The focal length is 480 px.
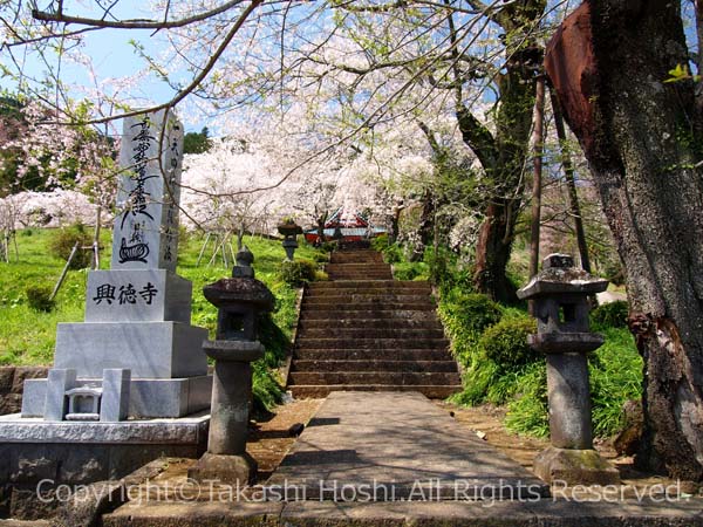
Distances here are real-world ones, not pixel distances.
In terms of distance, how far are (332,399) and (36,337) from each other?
574 centimetres

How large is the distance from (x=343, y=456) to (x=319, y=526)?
4.55 ft

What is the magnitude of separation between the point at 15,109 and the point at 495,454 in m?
4.59

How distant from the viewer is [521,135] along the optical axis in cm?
965

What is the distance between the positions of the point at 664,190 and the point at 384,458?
2.95 m

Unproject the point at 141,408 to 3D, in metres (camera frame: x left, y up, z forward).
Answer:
(2.01, -1.39, 4.58)

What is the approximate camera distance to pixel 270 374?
29.4ft

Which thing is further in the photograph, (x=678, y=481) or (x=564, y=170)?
(x=564, y=170)

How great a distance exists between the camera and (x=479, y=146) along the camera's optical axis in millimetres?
10242

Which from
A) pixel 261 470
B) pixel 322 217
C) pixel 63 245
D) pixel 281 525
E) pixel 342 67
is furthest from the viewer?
pixel 322 217

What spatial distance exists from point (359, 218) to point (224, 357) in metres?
29.1

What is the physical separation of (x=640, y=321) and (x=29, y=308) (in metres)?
11.8

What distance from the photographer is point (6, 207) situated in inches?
753

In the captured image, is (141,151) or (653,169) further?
(141,151)

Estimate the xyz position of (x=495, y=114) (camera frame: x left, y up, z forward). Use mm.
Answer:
(-2788, 2902, 9289)

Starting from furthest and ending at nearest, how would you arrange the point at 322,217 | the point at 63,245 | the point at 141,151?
the point at 322,217 > the point at 63,245 > the point at 141,151

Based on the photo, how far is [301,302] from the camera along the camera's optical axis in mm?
12078

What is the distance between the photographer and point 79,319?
976 cm

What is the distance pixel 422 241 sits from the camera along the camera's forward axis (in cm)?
1858

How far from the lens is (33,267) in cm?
1566

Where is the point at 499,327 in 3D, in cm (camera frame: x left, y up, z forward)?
(-249, -107, 804)

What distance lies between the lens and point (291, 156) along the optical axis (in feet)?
69.4

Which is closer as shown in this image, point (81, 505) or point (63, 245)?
point (81, 505)
